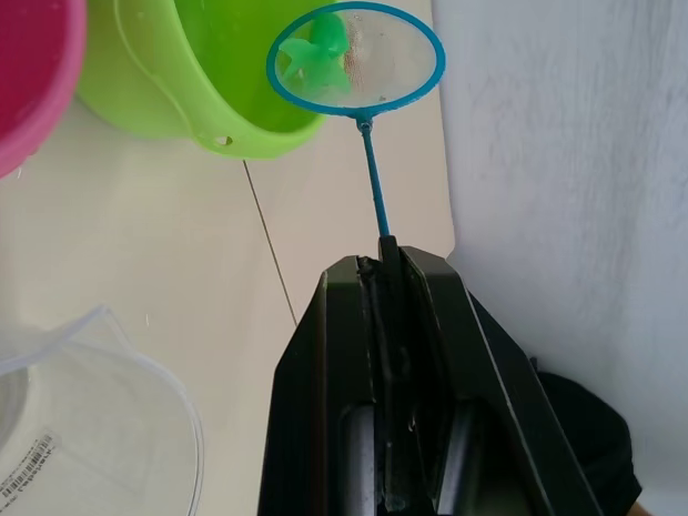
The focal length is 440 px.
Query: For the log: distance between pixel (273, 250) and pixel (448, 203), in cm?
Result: 41.0 cm.
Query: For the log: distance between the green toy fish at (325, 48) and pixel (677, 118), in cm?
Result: 49.9 cm.
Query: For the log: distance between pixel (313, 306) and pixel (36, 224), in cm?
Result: 20.0 cm.
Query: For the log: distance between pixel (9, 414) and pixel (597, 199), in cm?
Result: 65.4 cm.
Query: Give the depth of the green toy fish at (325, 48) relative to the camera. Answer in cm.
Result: 18.3 cm.
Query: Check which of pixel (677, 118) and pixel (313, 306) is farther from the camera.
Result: Pixel (677, 118).
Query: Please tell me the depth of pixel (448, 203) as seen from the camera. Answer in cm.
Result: 69.2 cm.
